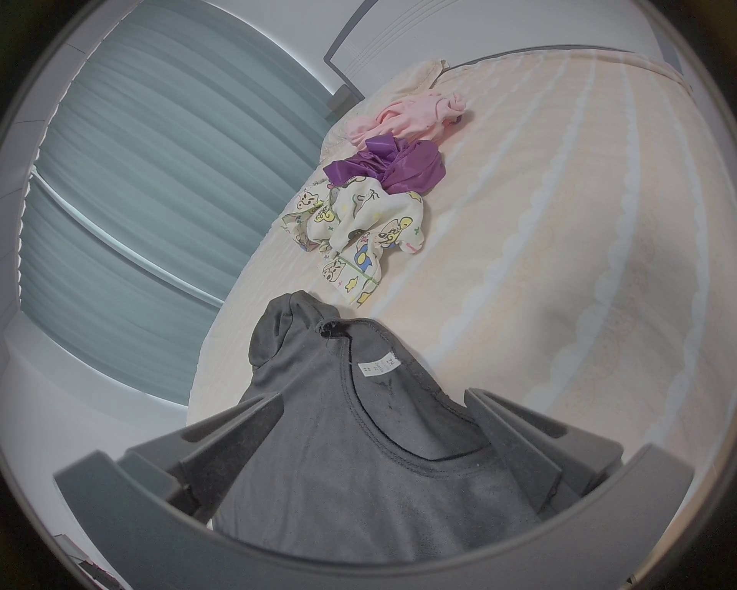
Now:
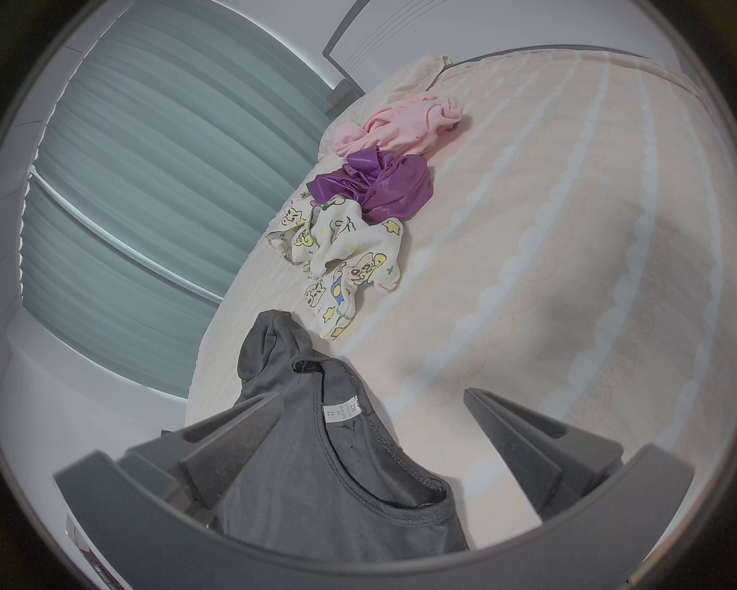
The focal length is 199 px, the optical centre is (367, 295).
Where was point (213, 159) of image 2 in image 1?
[215, 162]
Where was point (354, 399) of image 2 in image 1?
[389, 354]
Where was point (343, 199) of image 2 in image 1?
[364, 177]
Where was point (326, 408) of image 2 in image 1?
[361, 366]
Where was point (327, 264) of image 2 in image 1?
[350, 234]
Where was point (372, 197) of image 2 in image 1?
[391, 174]
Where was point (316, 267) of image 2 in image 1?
[337, 241]
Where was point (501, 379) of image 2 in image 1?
[537, 306]
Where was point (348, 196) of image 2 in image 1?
[367, 175]
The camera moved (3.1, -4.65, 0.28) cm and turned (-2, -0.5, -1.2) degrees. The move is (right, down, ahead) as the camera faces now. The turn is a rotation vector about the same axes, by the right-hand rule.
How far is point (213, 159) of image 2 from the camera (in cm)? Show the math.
Same point in image 1: (215, 162)
Lens distortion: too large to triangulate
Estimated depth ≈ 93.0 cm
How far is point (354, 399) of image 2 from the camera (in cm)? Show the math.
Same point in image 1: (389, 354)
Lens distortion: too large to triangulate
Estimated depth ≈ 16.6 cm
